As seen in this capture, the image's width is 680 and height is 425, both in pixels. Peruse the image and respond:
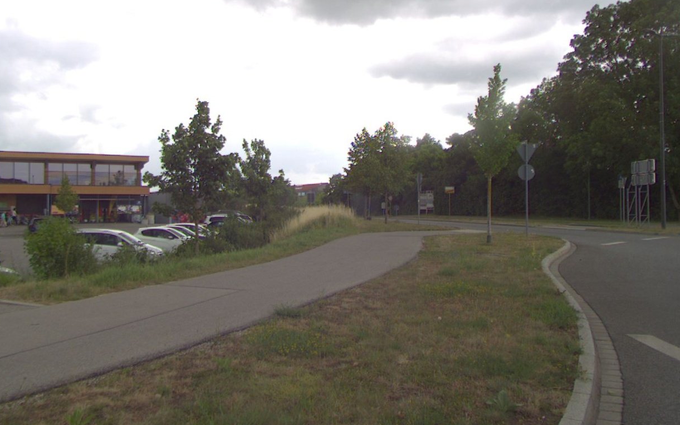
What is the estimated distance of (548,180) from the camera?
49317 millimetres

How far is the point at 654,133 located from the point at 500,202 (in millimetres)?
22129

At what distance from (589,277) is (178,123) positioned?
44.8 ft

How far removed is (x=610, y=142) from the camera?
37.4 meters

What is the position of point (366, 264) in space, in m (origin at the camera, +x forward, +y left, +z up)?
(11.44, -0.52, -1.02)

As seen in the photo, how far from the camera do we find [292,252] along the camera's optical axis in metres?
14.7

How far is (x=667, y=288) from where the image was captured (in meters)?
9.04

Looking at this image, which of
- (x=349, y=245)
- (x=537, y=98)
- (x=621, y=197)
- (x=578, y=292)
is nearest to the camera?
(x=578, y=292)

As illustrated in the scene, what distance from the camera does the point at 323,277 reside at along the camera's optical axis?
9.64 meters

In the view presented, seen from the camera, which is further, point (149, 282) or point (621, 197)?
point (621, 197)

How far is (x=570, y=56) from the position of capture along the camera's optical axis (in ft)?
153

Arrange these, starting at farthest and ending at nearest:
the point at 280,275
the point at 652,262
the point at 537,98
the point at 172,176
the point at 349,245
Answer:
the point at 537,98 > the point at 172,176 > the point at 349,245 > the point at 652,262 > the point at 280,275

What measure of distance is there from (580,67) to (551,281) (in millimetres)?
42956

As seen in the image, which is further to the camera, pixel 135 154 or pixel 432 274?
pixel 135 154

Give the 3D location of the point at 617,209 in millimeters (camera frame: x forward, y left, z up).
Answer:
(43981, -20665, 267)

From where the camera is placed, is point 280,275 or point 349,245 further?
point 349,245

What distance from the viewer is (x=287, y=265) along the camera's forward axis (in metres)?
11.5

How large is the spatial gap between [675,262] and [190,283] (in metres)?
9.86

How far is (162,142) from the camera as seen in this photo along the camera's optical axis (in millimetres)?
20082

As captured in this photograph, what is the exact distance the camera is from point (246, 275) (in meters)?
9.98

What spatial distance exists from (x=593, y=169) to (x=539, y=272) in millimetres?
39984

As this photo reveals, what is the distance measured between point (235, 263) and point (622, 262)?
8.22m

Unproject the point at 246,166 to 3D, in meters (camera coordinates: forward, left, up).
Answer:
(34.54, 5.98, 2.77)
